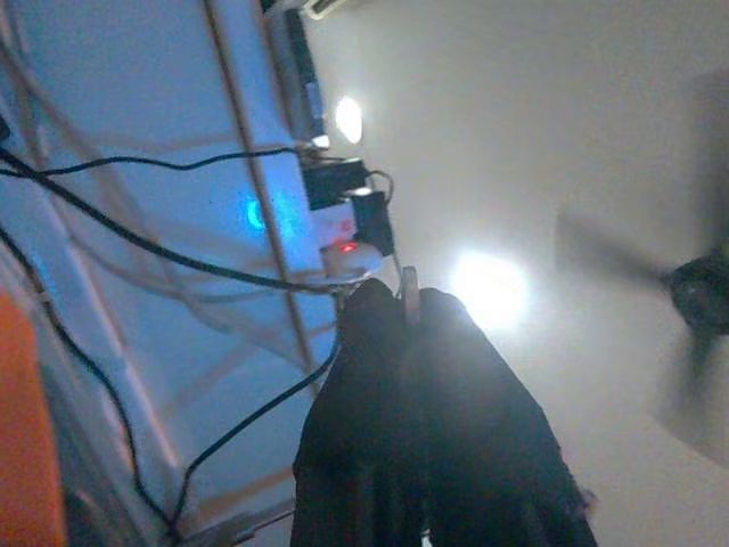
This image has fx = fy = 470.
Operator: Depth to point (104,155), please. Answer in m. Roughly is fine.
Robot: It's about 0.35m away.
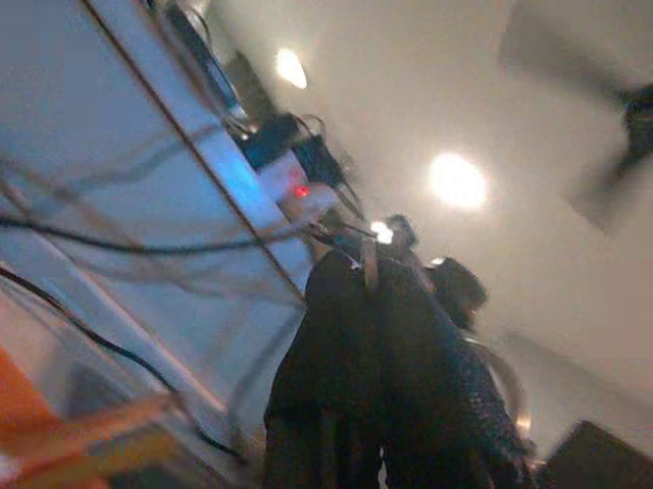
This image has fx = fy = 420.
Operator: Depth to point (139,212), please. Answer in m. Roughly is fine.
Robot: It's about 0.40m away.
